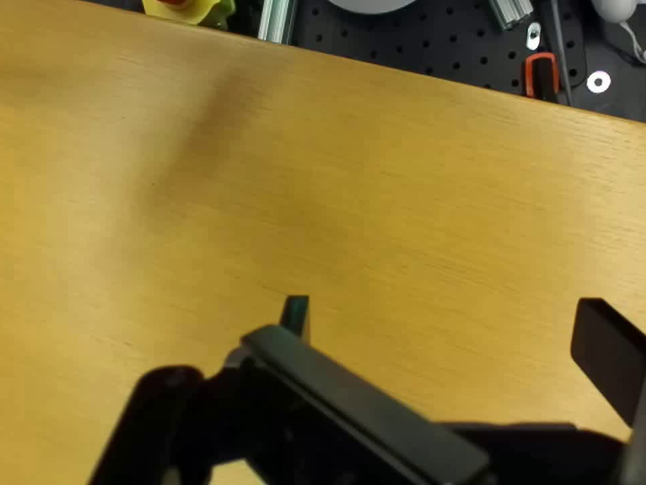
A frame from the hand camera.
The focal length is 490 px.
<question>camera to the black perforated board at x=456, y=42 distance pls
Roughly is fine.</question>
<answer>It's 46 cm away.</answer>
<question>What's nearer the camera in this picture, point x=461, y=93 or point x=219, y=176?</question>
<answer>Point x=461, y=93.</answer>
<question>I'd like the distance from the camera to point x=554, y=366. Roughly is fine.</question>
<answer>38 cm or so.</answer>
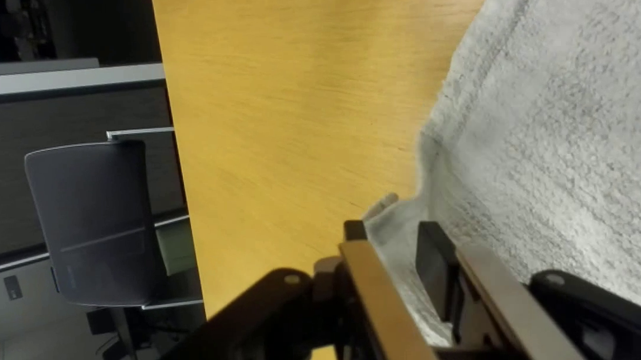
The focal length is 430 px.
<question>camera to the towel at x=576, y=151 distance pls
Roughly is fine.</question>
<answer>It's 17 cm away.</answer>
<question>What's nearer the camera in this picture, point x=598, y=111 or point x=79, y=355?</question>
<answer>Point x=598, y=111.</answer>
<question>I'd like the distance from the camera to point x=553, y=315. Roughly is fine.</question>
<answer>12 cm or so.</answer>
